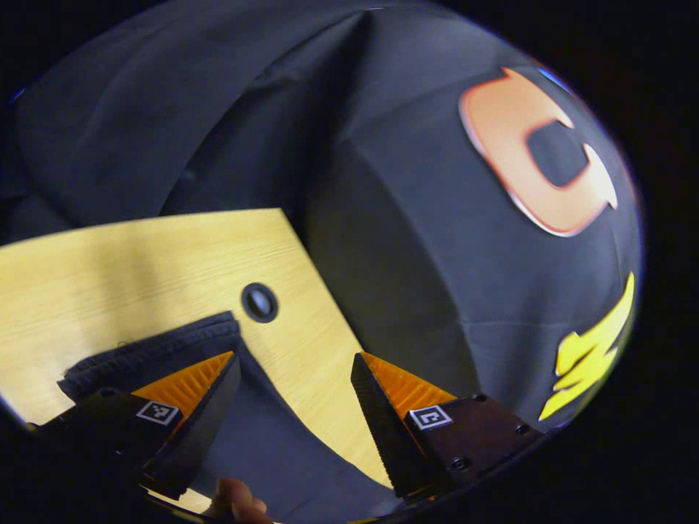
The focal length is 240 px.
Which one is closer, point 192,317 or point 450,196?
point 192,317

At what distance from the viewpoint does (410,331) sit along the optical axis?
0.41m

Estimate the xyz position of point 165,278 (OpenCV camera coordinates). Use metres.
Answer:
(-0.215, 0.022, 0.212)

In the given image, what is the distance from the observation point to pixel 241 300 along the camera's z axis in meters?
0.28

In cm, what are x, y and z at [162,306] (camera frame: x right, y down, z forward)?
(-20.7, 5.8, 19.6)

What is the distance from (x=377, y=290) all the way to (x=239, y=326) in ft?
0.79

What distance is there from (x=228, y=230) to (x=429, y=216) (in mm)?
302

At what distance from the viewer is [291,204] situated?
0.42 meters

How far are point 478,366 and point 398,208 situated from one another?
1.217 feet

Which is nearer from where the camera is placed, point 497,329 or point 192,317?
point 192,317

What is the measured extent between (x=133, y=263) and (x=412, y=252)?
389mm

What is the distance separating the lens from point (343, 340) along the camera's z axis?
16.25 inches

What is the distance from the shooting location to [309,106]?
1.133ft

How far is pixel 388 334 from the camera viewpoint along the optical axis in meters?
0.43

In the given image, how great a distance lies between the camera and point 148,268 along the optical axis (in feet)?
0.65

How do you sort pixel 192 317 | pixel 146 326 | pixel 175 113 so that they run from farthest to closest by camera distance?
pixel 175 113 > pixel 192 317 > pixel 146 326

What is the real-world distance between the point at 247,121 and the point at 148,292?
444 millimetres

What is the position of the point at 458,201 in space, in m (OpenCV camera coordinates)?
(0.161, -0.096, 0.302)

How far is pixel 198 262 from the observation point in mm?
257

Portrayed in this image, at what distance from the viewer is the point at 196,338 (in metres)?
0.21

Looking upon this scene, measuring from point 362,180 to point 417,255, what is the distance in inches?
6.29

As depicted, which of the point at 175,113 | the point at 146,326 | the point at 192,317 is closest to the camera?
the point at 146,326

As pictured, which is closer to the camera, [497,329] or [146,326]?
[146,326]
